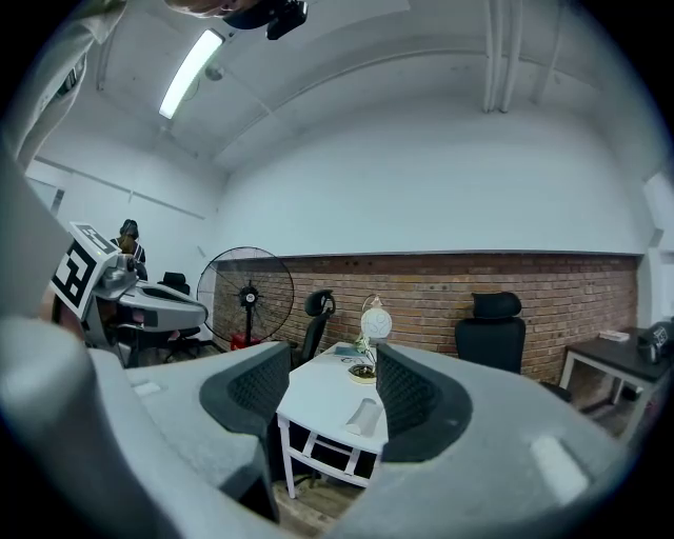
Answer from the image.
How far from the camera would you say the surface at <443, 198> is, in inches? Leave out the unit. 35.2
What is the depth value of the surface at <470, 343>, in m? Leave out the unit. 0.656
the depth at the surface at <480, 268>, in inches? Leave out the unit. 33.3
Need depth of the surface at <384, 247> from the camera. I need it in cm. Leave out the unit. 103.3
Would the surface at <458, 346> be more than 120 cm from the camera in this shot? Nope
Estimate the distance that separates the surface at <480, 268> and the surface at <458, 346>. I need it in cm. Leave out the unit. 54.2
